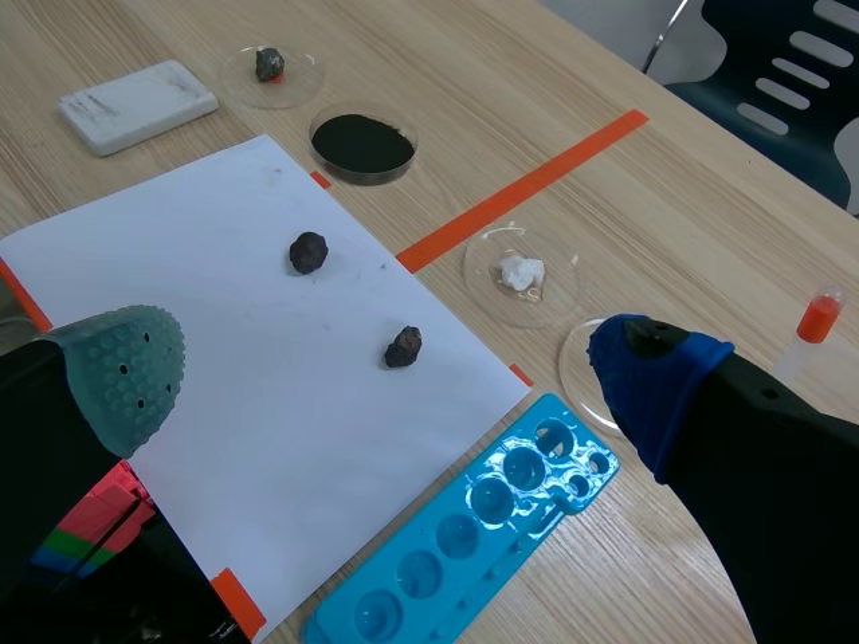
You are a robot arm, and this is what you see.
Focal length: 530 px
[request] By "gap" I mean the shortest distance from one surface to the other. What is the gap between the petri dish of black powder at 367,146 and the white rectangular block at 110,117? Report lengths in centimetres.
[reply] 7.6
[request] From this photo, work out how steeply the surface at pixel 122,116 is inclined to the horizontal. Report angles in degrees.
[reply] 0
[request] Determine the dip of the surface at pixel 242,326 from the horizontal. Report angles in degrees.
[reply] 0
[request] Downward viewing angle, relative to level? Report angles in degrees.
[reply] 58
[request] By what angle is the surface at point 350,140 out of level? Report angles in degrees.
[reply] 3
